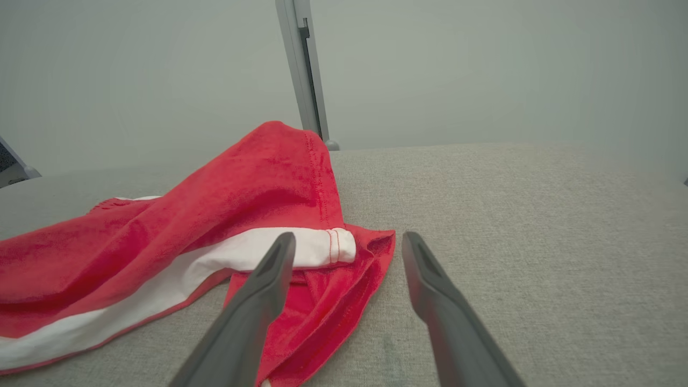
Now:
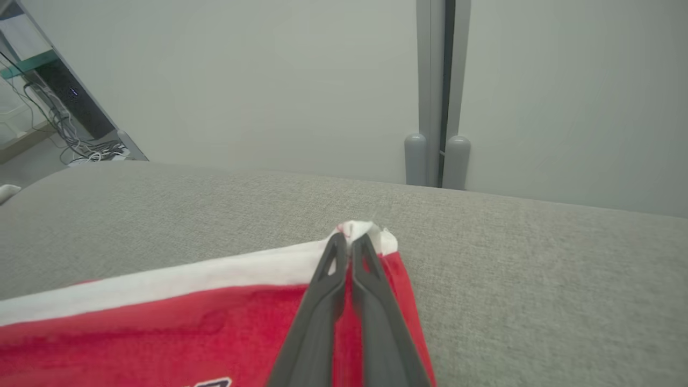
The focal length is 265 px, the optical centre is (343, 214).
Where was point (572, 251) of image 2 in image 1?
[340, 152]
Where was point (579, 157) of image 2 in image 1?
[391, 143]
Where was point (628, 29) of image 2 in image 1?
[390, 71]
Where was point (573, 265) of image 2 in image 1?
[339, 155]
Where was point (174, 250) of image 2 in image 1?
[157, 184]
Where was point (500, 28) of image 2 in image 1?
[330, 72]
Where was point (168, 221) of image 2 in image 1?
[144, 177]
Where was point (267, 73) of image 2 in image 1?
[181, 102]
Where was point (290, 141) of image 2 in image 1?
[204, 154]
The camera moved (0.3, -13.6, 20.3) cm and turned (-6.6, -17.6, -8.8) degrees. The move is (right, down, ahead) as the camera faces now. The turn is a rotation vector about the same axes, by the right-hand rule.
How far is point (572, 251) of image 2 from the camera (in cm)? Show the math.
In image 1: (340, 152)
Lens distortion: small
Without the rotation = (340, 152) rotated by (6.6, 17.6, 8.8) degrees = (438, 121)
Parallax in x = 438 − 572 = -134 px
Pixels from centre = 438 − 343 = 95 px
Depth = (focal length × move right − pixels from centre × move ahead) ÷ parallax = (265 × 0.3 − 95 × 20.3) ÷ (-134) = (79.5 − 1928.5) ÷ (-134) = -1849 ÷ (-134) = 13.8 cm
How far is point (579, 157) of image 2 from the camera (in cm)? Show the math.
In image 1: (391, 143)
Lens distortion: too large to triangulate
Depth by eye ≈ 38.2 cm
